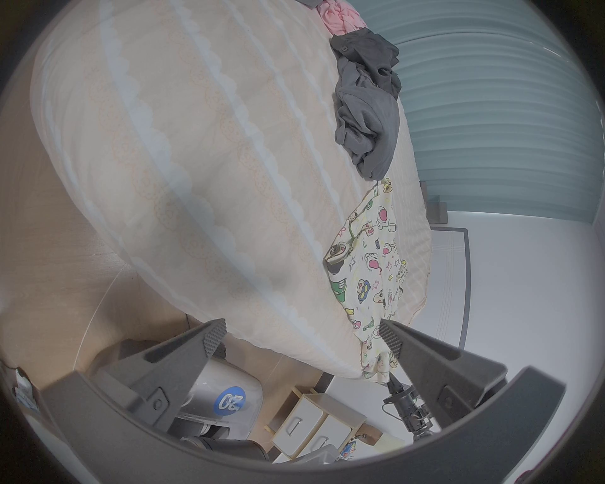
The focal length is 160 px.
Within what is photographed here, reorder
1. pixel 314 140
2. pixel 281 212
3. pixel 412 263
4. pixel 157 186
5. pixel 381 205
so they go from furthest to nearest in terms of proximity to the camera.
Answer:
pixel 412 263 > pixel 381 205 > pixel 314 140 > pixel 281 212 > pixel 157 186

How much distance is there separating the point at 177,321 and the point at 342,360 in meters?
0.477

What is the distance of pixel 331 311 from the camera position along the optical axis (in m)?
0.242

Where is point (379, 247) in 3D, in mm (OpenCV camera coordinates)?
(165, 11, 328)

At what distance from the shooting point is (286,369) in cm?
79.0

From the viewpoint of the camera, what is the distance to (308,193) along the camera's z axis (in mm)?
189

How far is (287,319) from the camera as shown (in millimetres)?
185

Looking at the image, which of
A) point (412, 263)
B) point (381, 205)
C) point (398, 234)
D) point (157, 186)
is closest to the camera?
point (157, 186)

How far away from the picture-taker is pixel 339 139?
23.1 cm

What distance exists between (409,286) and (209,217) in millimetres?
919

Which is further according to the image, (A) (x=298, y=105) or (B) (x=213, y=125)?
(A) (x=298, y=105)

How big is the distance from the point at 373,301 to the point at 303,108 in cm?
38.7

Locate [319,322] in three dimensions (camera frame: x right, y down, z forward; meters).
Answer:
(0.027, 0.118, 0.227)

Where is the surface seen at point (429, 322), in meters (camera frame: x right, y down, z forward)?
(0.920, 0.577, 0.924)

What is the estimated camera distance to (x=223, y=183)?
4.64 inches

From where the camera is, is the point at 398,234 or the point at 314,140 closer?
the point at 314,140

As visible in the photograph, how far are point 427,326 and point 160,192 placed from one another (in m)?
1.440

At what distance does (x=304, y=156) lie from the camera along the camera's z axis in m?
0.180

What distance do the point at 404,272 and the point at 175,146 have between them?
0.696 metres

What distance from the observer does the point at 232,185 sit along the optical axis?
0.123 meters

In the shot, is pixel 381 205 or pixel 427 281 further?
pixel 427 281

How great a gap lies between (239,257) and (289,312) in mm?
93

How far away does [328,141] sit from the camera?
215 mm
